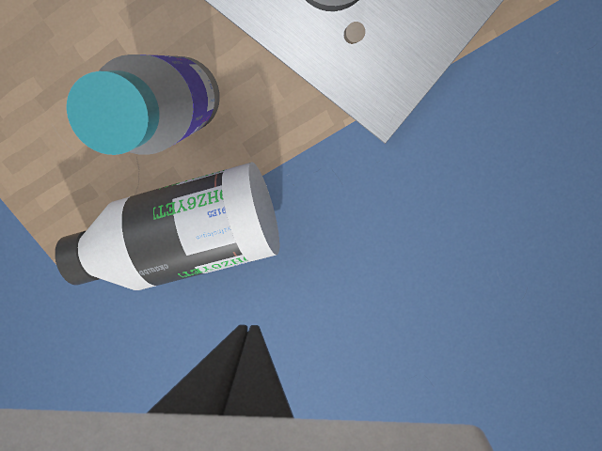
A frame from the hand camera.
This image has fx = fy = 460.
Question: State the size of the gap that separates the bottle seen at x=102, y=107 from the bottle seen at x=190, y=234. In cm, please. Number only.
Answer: 2.3

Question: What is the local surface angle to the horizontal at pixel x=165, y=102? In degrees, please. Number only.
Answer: 68

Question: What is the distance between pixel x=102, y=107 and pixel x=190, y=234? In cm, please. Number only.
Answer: 8.5

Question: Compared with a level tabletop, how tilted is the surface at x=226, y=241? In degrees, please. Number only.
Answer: 10

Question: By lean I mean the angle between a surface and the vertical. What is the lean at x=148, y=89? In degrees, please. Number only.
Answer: 0

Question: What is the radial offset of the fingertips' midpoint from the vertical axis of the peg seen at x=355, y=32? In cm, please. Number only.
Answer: 9.5

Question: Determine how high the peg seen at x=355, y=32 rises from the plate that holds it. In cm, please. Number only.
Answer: 2.1

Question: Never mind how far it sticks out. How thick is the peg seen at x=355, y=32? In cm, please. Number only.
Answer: 0.9

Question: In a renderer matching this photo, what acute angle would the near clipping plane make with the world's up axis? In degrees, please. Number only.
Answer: 70

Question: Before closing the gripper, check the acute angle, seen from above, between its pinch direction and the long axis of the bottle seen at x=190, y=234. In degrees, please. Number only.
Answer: 17

